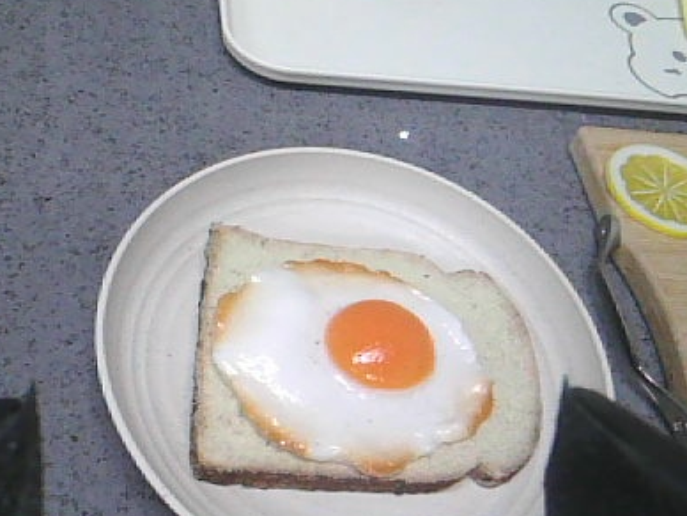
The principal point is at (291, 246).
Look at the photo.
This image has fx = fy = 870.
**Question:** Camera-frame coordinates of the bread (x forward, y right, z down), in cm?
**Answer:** (29.5, -2.1, 7.0)

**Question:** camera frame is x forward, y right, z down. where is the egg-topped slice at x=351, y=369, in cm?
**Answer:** (31.5, 2.2, 4.5)

